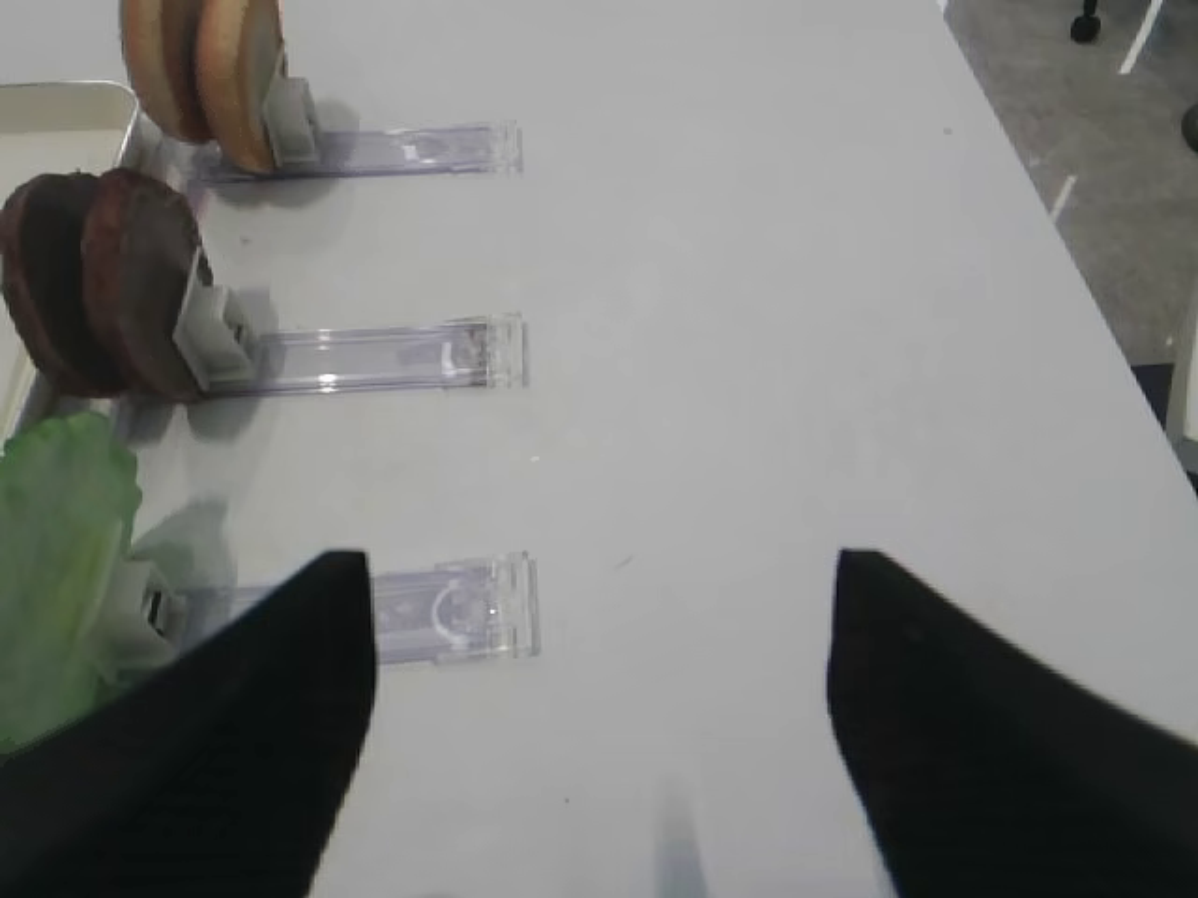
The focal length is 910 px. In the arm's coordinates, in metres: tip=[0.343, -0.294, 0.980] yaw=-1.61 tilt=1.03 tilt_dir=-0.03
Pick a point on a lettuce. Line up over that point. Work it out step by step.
Lettuce: at (57, 564)
Going straight down, the gripper lands: below the picture
Offset right in the picture ≈ -0.166 m
Offset up in the picture ≈ 0.081 m
Picture right, in the arm's axes = (cos(yaw), sin(yaw)) = (cos(-1.61), sin(-1.61)) = (-0.039, -0.999)
Picture up, in the arm's axes = (-sin(yaw), cos(yaw)) = (0.999, -0.039)
Move = offset right × picture right + offset up × picture up = -0.166 × (-0.039, -0.999) + 0.081 × (0.999, -0.039) = (0.087, 0.163) m
Target = tip + move = (0.343, -0.294) + (0.087, 0.163) = (0.430, -0.131) m
Length of the move = √(0.087² + 0.163²) = 0.185 m
Already lined up (within 0.02 m)? 0.185 ≥ 0.02, so no
